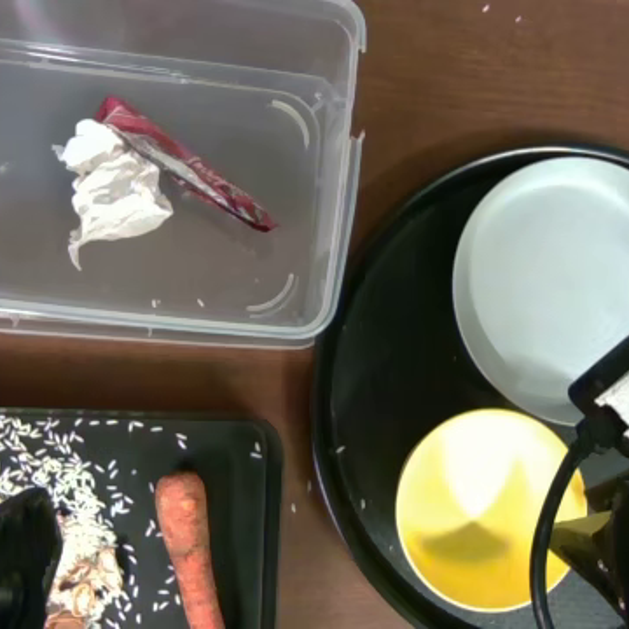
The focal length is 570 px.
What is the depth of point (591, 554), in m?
0.283
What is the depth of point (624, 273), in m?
0.412
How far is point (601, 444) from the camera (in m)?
0.240
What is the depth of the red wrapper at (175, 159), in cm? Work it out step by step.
Real span: about 13.2 cm
Edges: (101, 104), (269, 229)
Span in the image = sqrt((269 - 101)^2 + (229 - 104)^2) = 209 px
Distance from the camera = focal length * real span / span in the image = 570 * 13.2 / 209 = 36.0 cm
